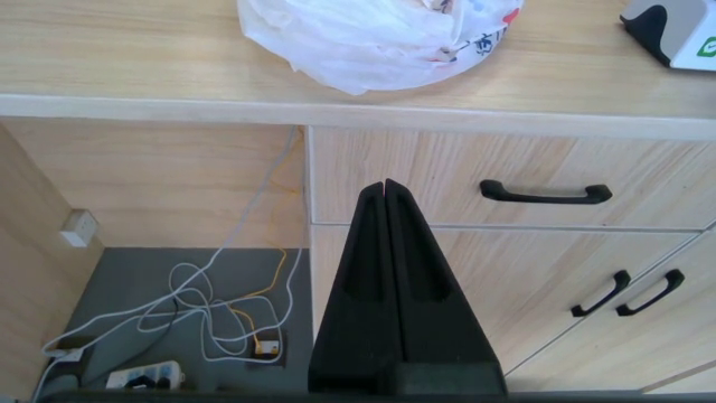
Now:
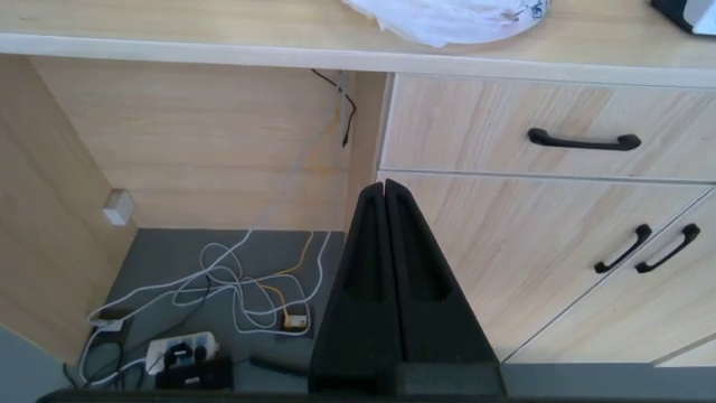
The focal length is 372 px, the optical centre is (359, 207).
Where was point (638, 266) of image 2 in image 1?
[618, 308]
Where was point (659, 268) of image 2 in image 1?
[641, 312]
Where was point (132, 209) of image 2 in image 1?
[95, 229]
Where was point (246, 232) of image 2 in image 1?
[216, 250]
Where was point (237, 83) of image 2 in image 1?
hidden
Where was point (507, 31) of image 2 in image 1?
[443, 73]
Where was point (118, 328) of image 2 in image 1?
[77, 358]
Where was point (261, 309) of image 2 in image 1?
[230, 335]
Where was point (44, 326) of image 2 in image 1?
out of view
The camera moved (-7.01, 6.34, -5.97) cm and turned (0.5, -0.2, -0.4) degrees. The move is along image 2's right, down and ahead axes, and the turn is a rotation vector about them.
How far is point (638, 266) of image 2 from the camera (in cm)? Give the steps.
Same point in image 1: (618, 308)
Lens distortion: small
With the camera's turn undone = (618, 308) rotated by (-0.5, 0.2, 0.4) degrees = (620, 314)
Parallax in y = 314 - 266 = 48 px
Pixels from centre = 314 - 207 = 107 px
Depth = (focal length · move down - pixels from centre · move ahead) / parallax = (372 · 6.34 - 107 · (-5.97)) / 48 = (2358.48 - (-638.79)) / 48 = 2997.27 / 48 = 62.4 cm
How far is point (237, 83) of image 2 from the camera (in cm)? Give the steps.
Same point in image 1: hidden, so can't triangulate
Depth ≈ 86.8 cm
